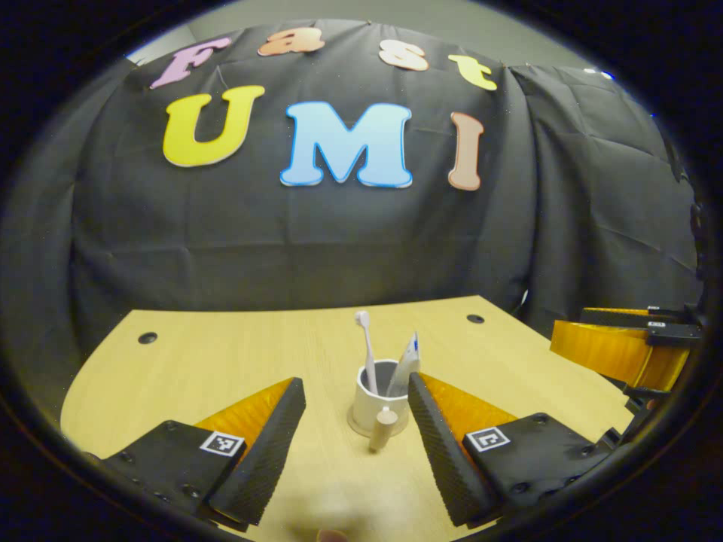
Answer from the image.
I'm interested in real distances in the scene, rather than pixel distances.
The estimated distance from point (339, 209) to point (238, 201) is 0.25 m.
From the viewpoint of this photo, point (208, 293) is 0.56 m away.
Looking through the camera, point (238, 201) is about 0.50 m away.
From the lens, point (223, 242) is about 0.52 m away.
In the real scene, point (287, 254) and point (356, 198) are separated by 0.23 m, point to point.
